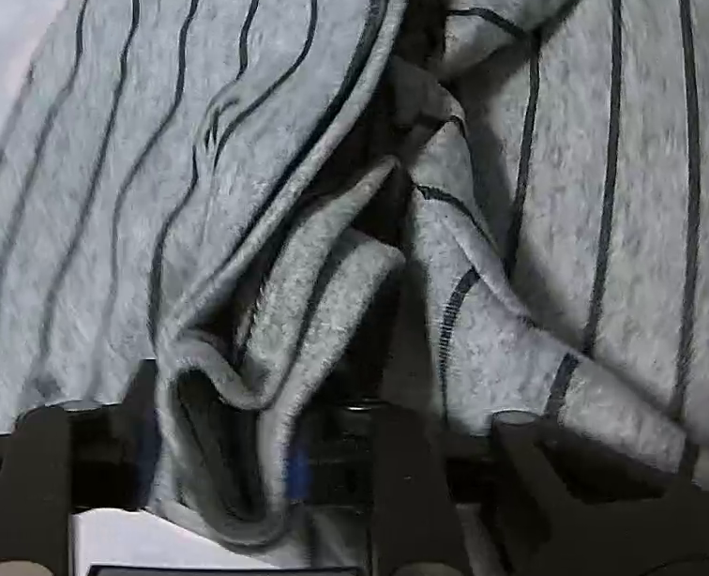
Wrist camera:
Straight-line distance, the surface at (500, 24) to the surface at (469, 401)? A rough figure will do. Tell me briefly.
Just about 10 cm.
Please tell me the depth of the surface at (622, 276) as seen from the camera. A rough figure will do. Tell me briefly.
15 cm, roughly.
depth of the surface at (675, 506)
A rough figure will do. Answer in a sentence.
I'd say 7 cm.
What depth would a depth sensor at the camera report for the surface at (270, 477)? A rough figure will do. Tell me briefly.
Maybe 13 cm.
